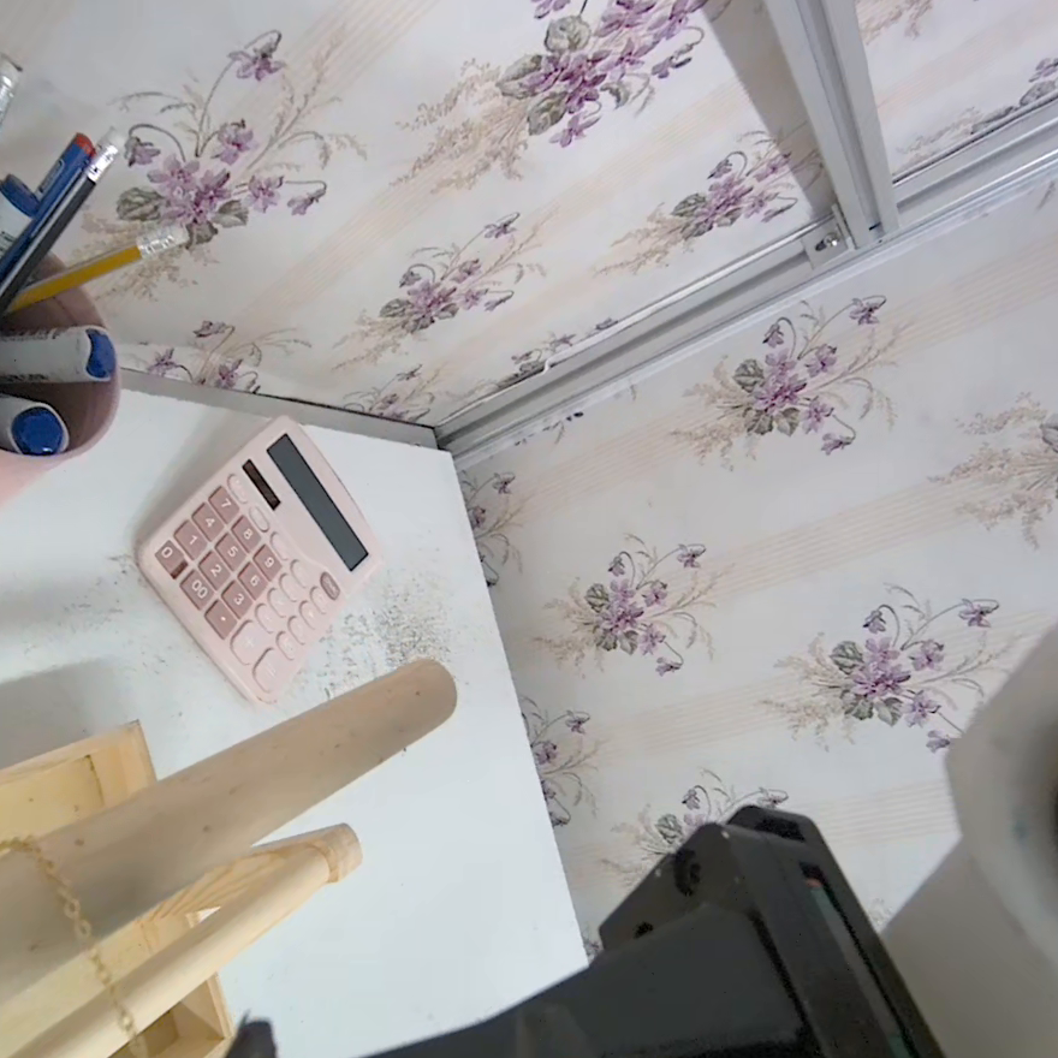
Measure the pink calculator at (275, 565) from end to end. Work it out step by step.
True size ≈ 11.7 cm
Endpoints: (204, 483), (329, 626)
Apparent size = √((329 - 204)² + (626 - 483)²) = 190 px
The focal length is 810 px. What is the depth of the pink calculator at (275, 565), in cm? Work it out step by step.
Distance from the camera = focal length × true size / apparent size = 810 × 11.7 / 190 = 49.9 cm
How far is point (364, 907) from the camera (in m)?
0.52
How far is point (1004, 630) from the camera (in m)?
0.61
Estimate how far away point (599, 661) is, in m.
0.78
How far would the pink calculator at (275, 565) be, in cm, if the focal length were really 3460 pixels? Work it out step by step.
Distance from the camera = focal length × true size / apparent size = 3460 × 11.7 / 190 = 213.1 cm
